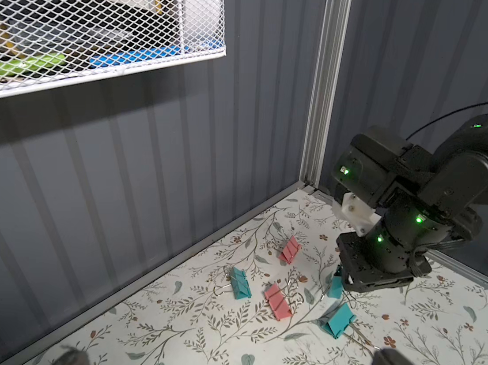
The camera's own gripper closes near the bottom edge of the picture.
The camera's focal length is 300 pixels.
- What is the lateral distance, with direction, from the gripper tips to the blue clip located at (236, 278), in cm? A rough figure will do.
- right 2 centimetres
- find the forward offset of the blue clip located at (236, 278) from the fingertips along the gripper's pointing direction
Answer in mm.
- 325 millimetres
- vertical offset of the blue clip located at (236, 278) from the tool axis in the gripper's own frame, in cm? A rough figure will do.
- down 25 centimetres
